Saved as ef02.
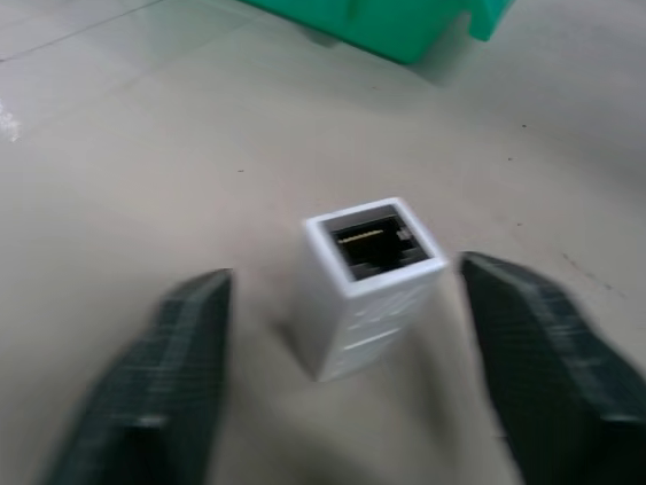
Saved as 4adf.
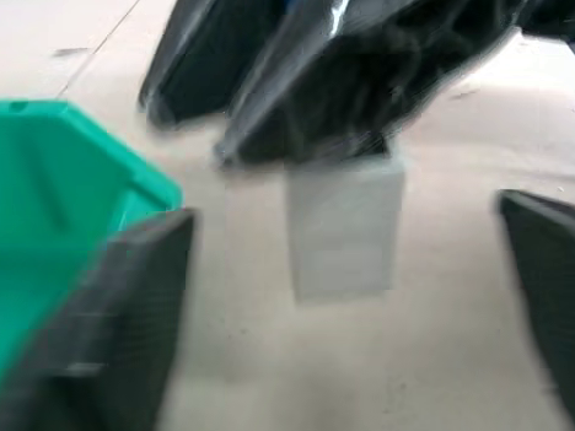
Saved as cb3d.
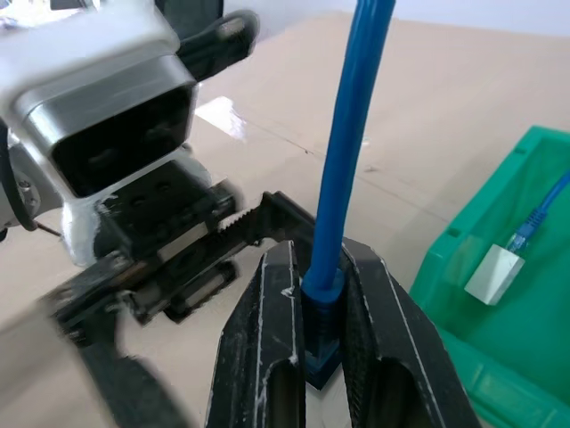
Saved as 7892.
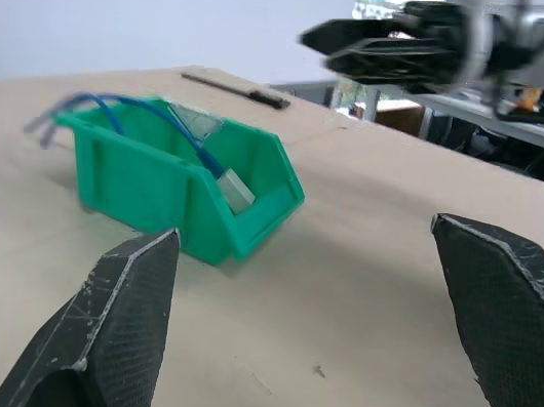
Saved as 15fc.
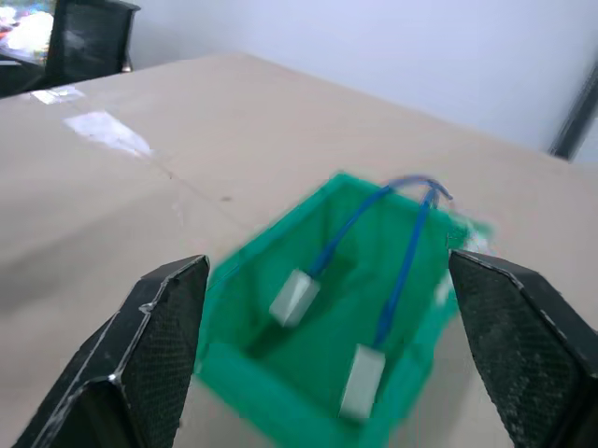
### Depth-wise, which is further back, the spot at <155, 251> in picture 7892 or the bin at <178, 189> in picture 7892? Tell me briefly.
The farther one is the bin at <178, 189> in picture 7892.

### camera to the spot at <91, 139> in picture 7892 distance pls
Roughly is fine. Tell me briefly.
0.30 metres or so.

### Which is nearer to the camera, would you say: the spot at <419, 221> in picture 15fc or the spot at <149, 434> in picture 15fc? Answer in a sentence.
The spot at <149, 434> in picture 15fc is closer to the camera.

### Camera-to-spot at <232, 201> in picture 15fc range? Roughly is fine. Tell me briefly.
0.39 metres from the camera.

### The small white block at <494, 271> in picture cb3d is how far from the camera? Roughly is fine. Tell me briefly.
Estimated at 0.21 metres.

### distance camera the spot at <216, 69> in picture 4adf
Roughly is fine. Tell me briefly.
Estimated at 0.08 metres.

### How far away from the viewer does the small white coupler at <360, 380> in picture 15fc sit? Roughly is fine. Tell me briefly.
Roughly 0.20 metres from the viewpoint.

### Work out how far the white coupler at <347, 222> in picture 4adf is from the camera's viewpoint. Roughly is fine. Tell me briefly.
Around 0.11 metres.

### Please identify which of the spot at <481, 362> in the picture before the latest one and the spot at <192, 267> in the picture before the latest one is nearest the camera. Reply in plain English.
The spot at <481, 362> in the picture before the latest one.

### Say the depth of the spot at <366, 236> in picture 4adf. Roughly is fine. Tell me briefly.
Approximately 0.11 metres.

